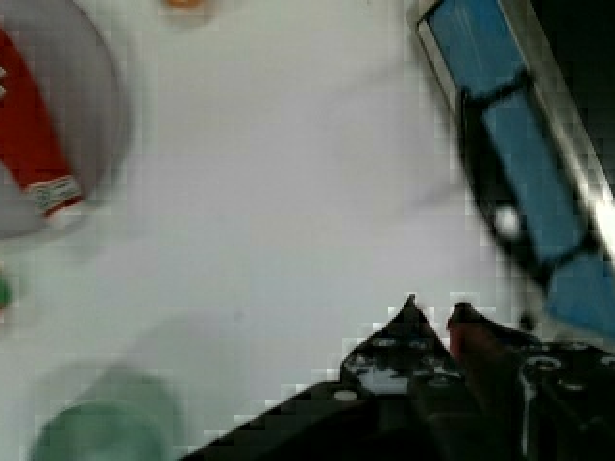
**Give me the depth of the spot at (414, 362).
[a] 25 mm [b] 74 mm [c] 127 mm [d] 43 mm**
[c]

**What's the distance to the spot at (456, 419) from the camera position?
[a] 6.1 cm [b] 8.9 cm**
[b]

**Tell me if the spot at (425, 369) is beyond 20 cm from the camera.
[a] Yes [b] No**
[b]

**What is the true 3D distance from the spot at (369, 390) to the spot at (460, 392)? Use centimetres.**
1.7 cm

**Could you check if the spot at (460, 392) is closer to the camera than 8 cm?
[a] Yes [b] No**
[b]

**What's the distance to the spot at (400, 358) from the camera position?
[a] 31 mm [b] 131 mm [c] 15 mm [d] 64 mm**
[b]

